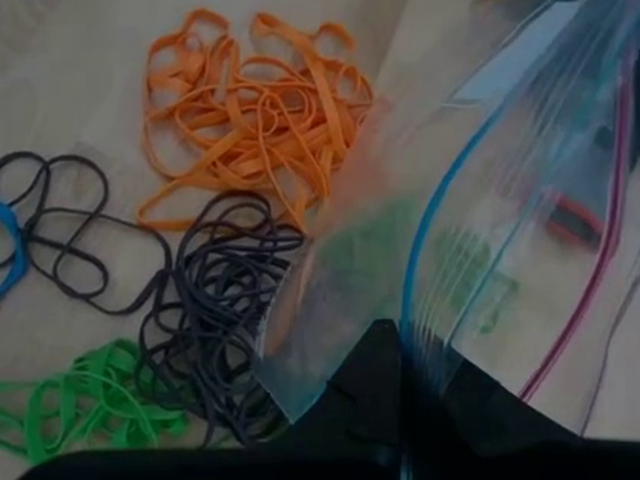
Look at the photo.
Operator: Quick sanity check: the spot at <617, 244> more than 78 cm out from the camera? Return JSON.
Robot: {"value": false}
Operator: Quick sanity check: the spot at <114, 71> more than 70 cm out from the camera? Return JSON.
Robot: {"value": false}
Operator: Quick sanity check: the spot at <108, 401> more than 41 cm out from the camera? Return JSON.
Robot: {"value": false}
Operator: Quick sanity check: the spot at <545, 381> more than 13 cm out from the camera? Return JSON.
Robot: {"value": true}
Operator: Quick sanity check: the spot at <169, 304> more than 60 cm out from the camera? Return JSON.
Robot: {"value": false}
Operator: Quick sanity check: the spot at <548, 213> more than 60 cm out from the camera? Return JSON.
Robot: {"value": false}
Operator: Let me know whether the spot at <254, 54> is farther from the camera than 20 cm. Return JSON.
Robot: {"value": true}
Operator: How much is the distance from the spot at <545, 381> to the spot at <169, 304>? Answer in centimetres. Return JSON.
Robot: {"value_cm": 23.0}
